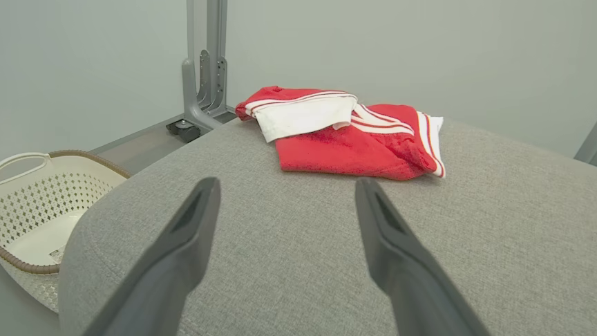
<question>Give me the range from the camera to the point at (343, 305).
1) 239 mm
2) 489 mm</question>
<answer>1</answer>
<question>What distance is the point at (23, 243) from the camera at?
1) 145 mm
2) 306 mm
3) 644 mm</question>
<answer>3</answer>
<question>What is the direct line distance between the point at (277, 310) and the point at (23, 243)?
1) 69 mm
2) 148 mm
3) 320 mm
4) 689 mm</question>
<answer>4</answer>
